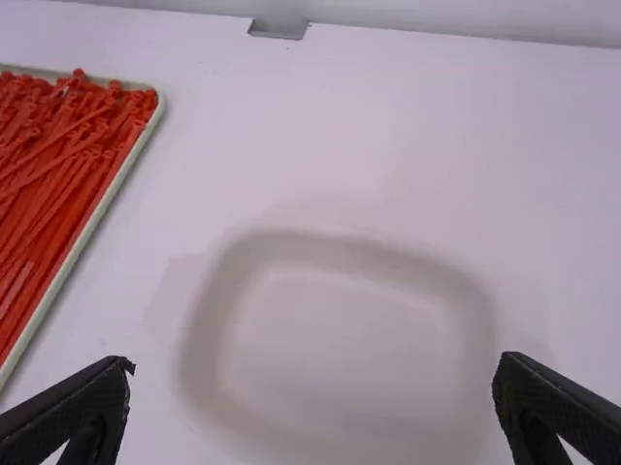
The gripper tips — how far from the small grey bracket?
roughly 43.1 cm

